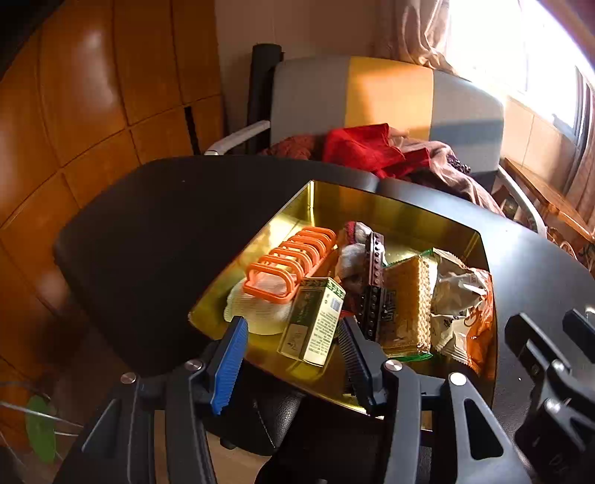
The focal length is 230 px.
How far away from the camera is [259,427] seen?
0.16m

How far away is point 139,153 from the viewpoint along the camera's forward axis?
826 mm

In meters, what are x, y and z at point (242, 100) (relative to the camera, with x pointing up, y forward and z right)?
(1.038, 1.204, -0.331)

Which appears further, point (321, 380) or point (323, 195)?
point (323, 195)

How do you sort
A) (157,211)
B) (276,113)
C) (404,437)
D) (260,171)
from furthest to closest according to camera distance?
(276,113) → (260,171) → (157,211) → (404,437)

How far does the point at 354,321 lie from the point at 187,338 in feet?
0.65

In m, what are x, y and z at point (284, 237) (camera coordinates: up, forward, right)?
(0.029, 0.308, -0.011)

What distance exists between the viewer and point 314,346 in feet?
0.54

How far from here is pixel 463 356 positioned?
0.14 m

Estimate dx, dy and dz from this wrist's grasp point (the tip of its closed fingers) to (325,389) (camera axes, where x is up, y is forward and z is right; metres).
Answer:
(-0.080, 0.046, 0.029)

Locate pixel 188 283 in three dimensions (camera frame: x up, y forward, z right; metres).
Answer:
(-0.032, 0.281, -0.139)

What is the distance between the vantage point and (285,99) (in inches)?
35.49

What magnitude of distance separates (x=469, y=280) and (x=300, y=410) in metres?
0.19

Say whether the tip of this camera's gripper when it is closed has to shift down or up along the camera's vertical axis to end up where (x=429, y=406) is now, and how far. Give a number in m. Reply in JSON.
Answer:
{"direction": "down", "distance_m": 0.020}

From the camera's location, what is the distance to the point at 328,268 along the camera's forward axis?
0.24m

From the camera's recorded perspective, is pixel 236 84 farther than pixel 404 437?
Yes

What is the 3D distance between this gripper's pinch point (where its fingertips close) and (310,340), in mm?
45

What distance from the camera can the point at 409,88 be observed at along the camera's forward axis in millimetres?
663

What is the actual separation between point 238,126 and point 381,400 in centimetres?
164.8

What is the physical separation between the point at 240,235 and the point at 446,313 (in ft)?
0.96

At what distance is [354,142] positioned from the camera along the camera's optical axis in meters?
0.68

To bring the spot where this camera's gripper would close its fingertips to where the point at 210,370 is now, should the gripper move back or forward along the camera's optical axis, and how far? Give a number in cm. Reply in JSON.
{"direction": "back", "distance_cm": 5.7}

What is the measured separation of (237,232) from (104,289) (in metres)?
0.25

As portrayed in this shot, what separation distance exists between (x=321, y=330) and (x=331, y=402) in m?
0.06

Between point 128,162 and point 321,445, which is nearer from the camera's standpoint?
point 321,445

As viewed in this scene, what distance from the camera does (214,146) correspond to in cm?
75.4

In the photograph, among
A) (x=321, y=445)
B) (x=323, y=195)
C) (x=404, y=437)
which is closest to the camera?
(x=404, y=437)
